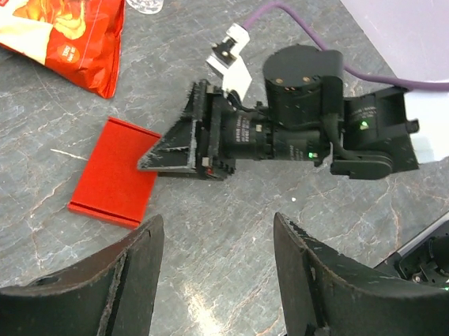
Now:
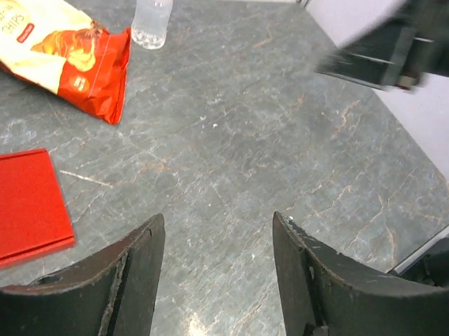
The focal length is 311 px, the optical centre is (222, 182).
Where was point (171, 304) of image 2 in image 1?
[169, 288]
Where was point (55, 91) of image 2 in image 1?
[42, 61]
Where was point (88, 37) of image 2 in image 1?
[77, 0]
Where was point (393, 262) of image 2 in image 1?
[396, 244]
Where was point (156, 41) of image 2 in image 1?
[152, 5]
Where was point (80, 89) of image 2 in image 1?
[69, 59]
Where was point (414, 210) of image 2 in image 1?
[421, 191]
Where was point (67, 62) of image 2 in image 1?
[54, 29]
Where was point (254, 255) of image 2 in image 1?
[254, 238]
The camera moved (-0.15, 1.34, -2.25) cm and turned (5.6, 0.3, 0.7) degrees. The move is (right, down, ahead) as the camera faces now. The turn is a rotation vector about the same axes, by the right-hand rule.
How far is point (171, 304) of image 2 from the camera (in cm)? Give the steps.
Same point in image 1: (169, 288)
Lens distortion: small
Corrected for the turn = (169, 288) rotated by (-5.6, -0.3, -0.7) degrees = (167, 324)
Disparity in y = 324 − 304 = 20 px
Pixels from centre = 324 − 182 = 142 px
Depth = (focal length × move down − pixels from centre × move ahead) ÷ disparity = (311 × 1.34 − 142 × (-2.25)) ÷ 20 = (416.74 − (-319.5)) ÷ 20 = 736.24 ÷ 20 = 36.8 cm
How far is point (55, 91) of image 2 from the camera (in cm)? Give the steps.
Same point in image 1: (42, 61)
Lens distortion: small
Corrected for the turn = (42, 61) rotated by (-5.6, -0.3, -0.7) degrees = (44, 97)
Disparity in x = 44 − 55 = -11 px
Pixels from centre = 44 − 222 = -178 px
Depth = (focal length × move right − pixels from centre × move ahead) ÷ disparity = (311 × (-0.15) − (-178) × (-2.25)) ÷ (-11) = (-46.65 − 400.5) ÷ (-11) = -447.15 ÷ (-11) = 40.6 cm
